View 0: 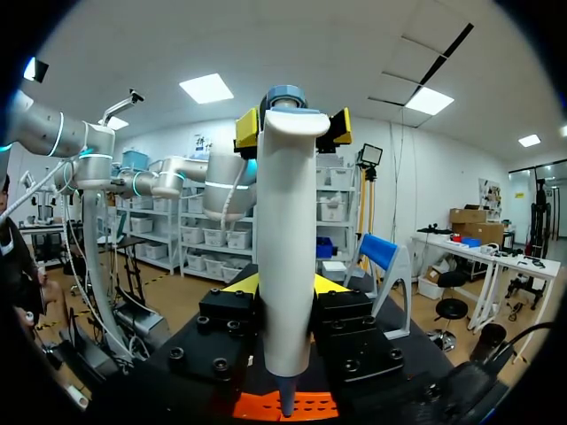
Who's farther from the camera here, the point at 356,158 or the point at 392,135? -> The point at 392,135
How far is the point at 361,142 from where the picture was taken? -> Roughly 8.7 ft
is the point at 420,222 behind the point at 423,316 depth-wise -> Yep
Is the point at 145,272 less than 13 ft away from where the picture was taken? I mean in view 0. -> Yep
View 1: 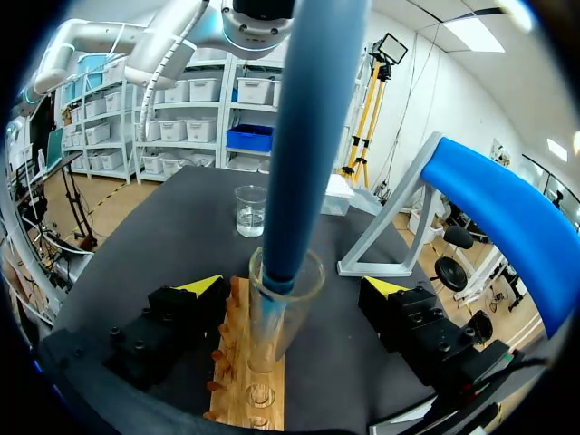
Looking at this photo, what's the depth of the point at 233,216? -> Roughly 1.3 ft
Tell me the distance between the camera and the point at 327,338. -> Roughly 0.7 ft
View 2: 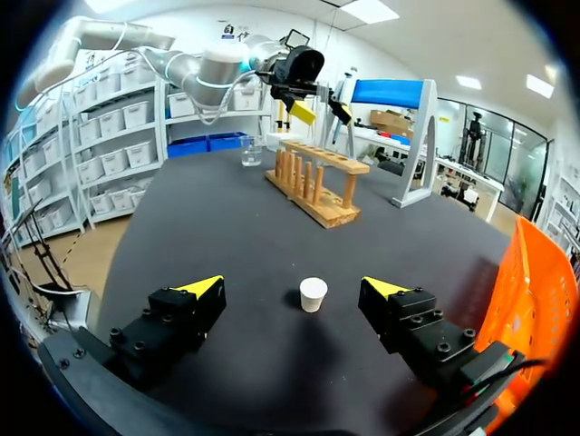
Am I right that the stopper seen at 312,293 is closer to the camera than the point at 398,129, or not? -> Yep
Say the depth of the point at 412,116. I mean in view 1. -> Roughly 6.3 ft
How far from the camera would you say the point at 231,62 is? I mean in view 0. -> Roughly 5.0 ft
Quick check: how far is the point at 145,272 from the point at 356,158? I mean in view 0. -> Roughly 11.3 ft
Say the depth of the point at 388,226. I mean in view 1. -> Roughly 1.6 ft
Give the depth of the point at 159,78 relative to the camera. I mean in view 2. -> Roughly 3.6 ft
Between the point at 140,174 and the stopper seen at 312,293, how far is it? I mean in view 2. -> Roughly 7.8 ft
